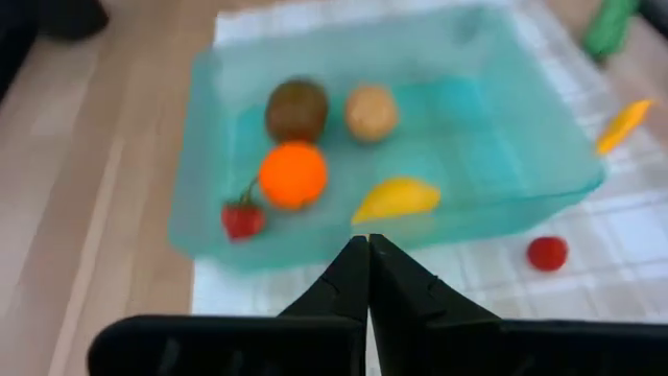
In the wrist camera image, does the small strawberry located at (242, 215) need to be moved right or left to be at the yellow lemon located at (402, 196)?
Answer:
right
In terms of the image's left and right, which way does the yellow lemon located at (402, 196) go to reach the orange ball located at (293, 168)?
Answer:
left
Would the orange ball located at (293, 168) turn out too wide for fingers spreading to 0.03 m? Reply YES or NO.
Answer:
YES
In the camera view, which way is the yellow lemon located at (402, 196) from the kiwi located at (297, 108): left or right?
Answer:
right
